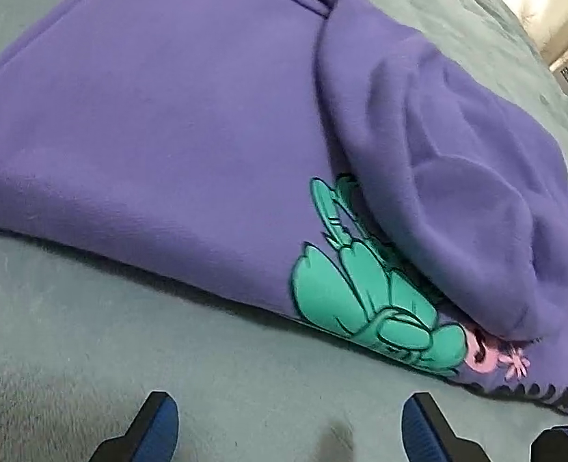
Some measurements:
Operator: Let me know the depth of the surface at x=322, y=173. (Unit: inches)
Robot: 7.7 in
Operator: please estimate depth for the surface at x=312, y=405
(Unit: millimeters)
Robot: 151 mm
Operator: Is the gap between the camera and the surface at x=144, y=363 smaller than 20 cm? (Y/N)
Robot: Y
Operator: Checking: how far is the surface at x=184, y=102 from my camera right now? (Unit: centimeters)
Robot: 17.2 cm
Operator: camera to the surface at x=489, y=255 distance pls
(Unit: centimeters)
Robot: 17.6 cm
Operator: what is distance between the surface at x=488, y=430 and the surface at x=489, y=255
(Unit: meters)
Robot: 0.100 m
